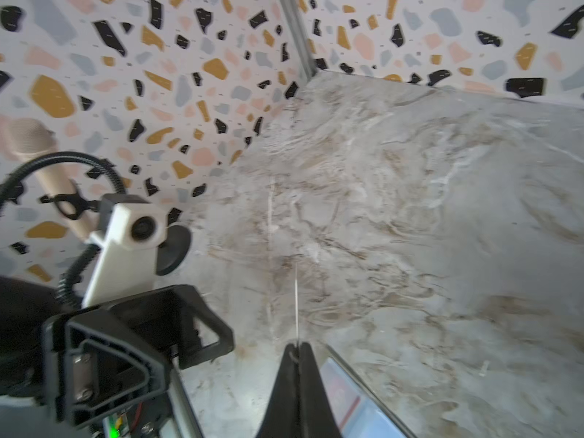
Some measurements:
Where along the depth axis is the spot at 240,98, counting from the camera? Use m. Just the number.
0.676
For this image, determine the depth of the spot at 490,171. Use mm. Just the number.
371
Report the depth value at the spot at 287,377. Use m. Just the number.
0.075
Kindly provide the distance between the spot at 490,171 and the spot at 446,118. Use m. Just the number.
0.136
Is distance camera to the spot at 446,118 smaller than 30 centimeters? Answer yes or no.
No.
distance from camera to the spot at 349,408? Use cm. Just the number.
29.7
